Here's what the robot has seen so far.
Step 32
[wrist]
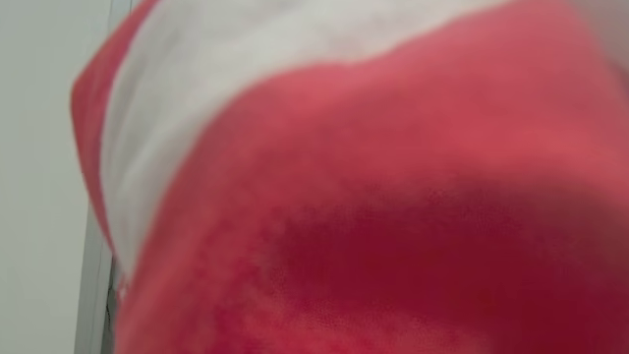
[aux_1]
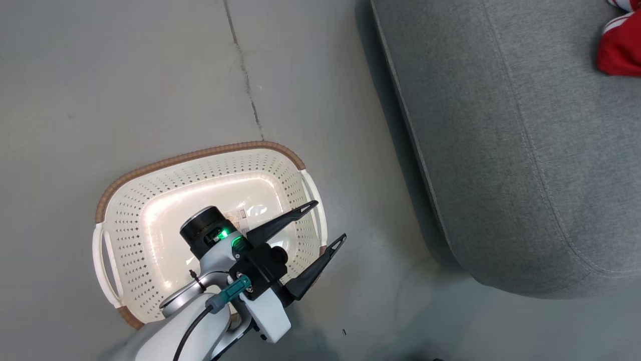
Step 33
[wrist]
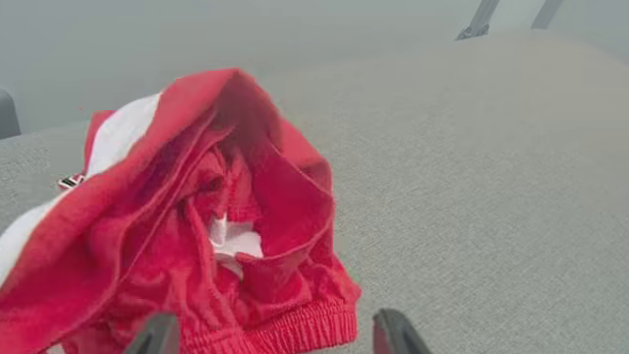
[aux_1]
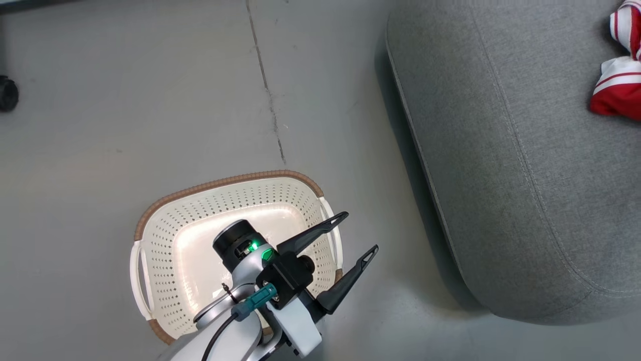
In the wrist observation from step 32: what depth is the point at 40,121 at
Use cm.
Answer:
42.6
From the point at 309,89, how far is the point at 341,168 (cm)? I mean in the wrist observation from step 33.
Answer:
9.4
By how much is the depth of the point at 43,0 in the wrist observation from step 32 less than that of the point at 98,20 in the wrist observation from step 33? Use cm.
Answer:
13.5
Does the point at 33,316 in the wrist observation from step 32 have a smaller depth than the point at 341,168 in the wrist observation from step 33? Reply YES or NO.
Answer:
NO.
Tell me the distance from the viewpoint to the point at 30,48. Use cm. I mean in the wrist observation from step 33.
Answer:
51.3
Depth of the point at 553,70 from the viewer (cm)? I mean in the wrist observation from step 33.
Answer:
54.2
